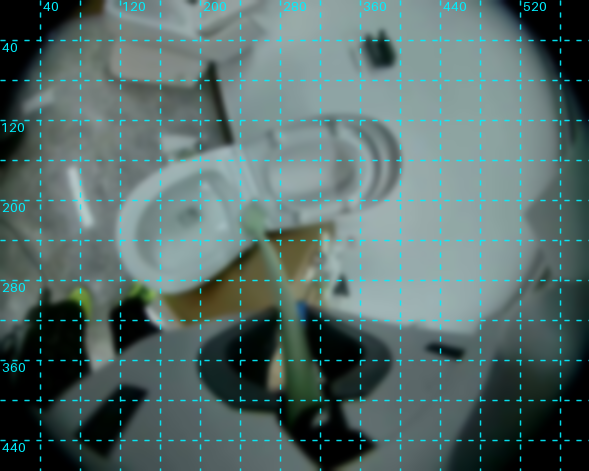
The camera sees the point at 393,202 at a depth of 62.0 centimeters.
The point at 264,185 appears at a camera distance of 55.2 centimeters.
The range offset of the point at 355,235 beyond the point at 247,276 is 32.4 centimeters.
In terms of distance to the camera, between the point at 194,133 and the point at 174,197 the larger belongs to the point at 194,133.
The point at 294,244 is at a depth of 58.2 centimeters.
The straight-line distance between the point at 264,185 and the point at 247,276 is 36.5 centimeters.
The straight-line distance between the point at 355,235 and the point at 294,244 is 41.5 centimeters.
